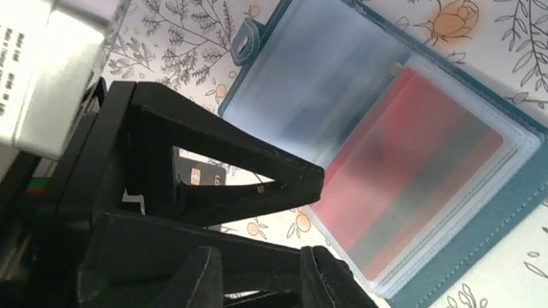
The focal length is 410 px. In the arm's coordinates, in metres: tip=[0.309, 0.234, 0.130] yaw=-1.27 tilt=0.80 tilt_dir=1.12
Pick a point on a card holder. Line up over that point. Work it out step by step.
Card holder: at (443, 163)
Spot straight below the gripper: (415, 212)
Error right in the image ≈ 0.012 m
Error up in the image ≈ 0.020 m
Image right, in the arm's axes = (cos(yaw), sin(yaw)) = (cos(-1.27), sin(-1.27)) = (0.296, -0.955)
Image up, in the arm's axes = (-sin(yaw), cos(yaw)) = (0.955, 0.296)
Move = error right × image right + error up × image up = 0.012 × (0.296, -0.955) + 0.020 × (0.955, 0.296) = (0.023, -0.006) m
Target = tip + move = (0.309, 0.234) + (0.023, -0.006) = (0.332, 0.228) m
Length of the move = √(0.023² + (-0.006)²) = 0.024 m
Lined up before moving (within 0.02 m)? 0.024 ≥ 0.02, so no
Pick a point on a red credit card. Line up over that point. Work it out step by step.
Red credit card: at (418, 147)
Spot straight below the gripper: (415, 212)
Error right in the image ≈ 0.002 m
Error up in the image ≈ 0.028 m
Image right, in the arm's axes = (cos(yaw), sin(yaw)) = (cos(-1.27), sin(-1.27)) = (0.296, -0.955)
Image up, in the arm's axes = (-sin(yaw), cos(yaw)) = (0.955, 0.296)
Move = error right × image right + error up × image up = 0.002 × (0.296, -0.955) + 0.028 × (0.955, 0.296) = (0.027, 0.006) m
Target = tip + move = (0.309, 0.234) + (0.027, 0.006) = (0.336, 0.240) m
Length of the move = √(0.027² + 0.006²) = 0.028 m
Lined up before moving (within 0.02 m)? 0.028 ≥ 0.02, so no
